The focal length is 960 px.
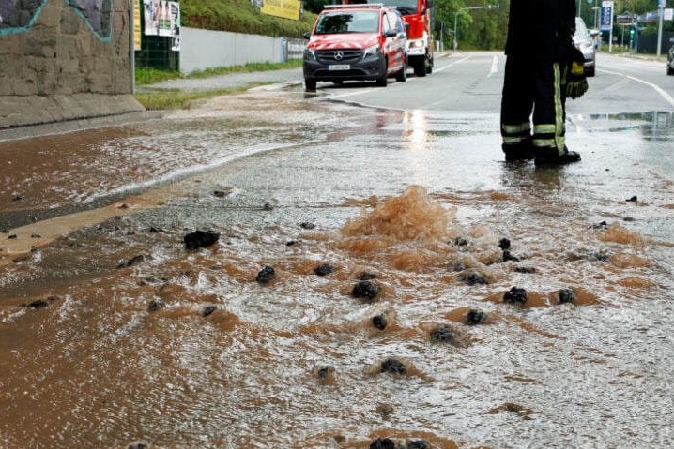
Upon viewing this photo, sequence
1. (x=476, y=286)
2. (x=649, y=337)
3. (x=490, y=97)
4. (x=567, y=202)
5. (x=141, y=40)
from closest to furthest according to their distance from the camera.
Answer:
(x=649, y=337)
(x=476, y=286)
(x=567, y=202)
(x=490, y=97)
(x=141, y=40)

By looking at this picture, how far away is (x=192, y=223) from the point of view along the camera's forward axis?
5423 millimetres

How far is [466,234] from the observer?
4857mm

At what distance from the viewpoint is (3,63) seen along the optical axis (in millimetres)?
10960

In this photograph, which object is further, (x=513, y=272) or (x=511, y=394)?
(x=513, y=272)

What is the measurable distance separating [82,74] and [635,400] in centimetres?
1115

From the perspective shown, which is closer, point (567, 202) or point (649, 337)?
point (649, 337)

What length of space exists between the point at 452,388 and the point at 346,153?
6408 mm

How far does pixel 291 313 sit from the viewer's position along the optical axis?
3.53 meters

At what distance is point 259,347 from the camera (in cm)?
316

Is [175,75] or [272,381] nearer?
[272,381]

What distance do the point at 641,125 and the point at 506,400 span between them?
1051 centimetres

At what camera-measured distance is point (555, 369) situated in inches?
114

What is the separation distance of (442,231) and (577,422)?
2393 millimetres

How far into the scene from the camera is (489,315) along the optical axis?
347 centimetres

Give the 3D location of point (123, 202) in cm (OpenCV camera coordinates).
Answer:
(-137, -14, 624)

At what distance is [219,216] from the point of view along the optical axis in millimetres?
5658

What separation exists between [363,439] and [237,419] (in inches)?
14.3

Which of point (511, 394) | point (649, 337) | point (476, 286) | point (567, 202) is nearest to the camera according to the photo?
point (511, 394)

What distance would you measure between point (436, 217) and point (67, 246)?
186 cm

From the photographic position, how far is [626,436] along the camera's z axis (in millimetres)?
2394

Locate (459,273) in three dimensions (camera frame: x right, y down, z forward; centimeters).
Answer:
(51, 21, 402)

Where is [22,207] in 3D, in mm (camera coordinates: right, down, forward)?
(-1968, -105, 6100)
